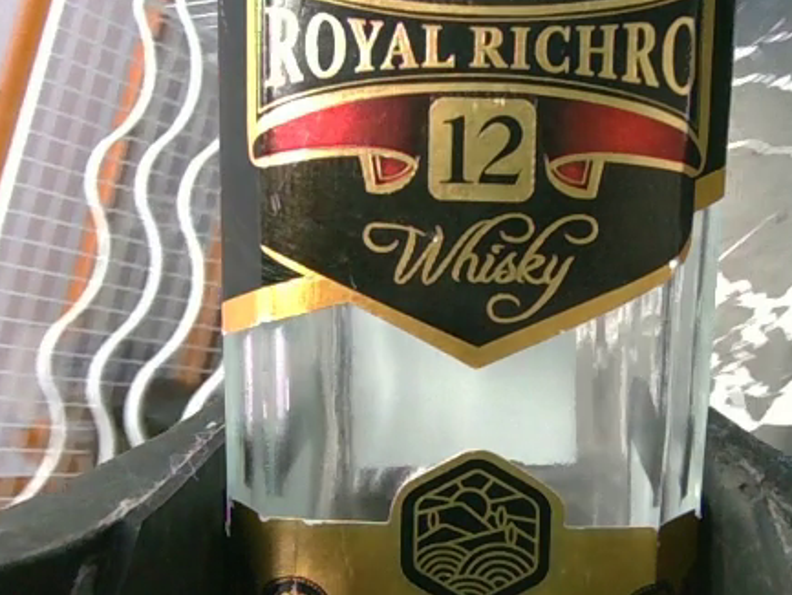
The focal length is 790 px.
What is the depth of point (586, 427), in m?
0.090
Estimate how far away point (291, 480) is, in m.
0.092
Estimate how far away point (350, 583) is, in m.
0.091
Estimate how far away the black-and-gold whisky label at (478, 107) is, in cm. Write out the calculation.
Real span ~ 6.0 cm
Edges: (222, 107), (725, 107)
Apparent span = 725 - 222 = 503 px
Depth = focal length * real span / apparent span = 790 * 6.0 / 503 = 9.4 cm
